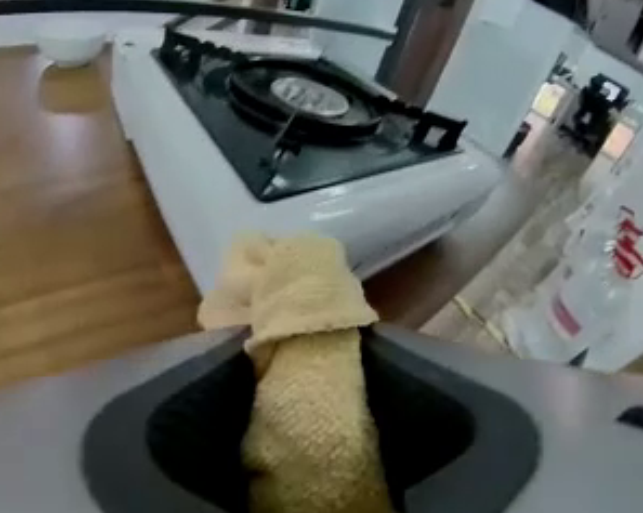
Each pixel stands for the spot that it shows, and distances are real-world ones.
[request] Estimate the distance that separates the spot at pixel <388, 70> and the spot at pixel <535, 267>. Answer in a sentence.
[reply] My estimate is 54.5 in.
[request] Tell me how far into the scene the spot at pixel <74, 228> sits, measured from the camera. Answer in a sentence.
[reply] It's 7.4 in away.
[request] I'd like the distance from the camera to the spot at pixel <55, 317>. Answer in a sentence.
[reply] It's about 5.9 in away.
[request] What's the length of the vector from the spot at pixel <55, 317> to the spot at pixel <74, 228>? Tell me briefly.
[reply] Somewhere around 2.7 in.
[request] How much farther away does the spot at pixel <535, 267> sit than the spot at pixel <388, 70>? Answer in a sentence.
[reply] My estimate is 26.1 in.
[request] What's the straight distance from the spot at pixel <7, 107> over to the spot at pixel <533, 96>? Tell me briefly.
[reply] Around 129.2 in, point to point.
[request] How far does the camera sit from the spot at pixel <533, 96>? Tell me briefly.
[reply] Approximately 92.4 in.
